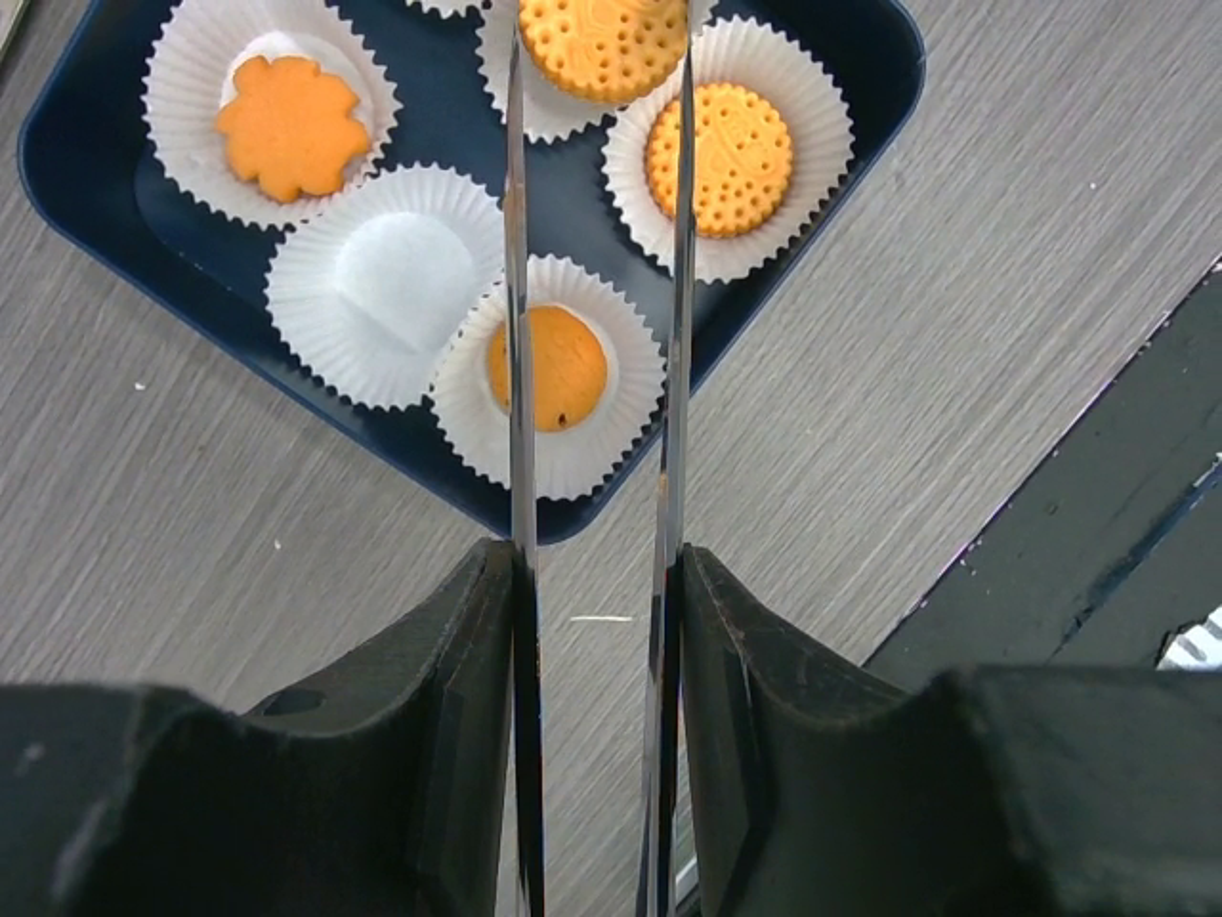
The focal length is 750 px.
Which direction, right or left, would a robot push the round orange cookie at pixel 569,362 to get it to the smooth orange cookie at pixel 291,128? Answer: left
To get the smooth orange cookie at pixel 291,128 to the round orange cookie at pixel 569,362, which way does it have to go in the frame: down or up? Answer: down
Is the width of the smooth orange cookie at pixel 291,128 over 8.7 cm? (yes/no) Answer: no
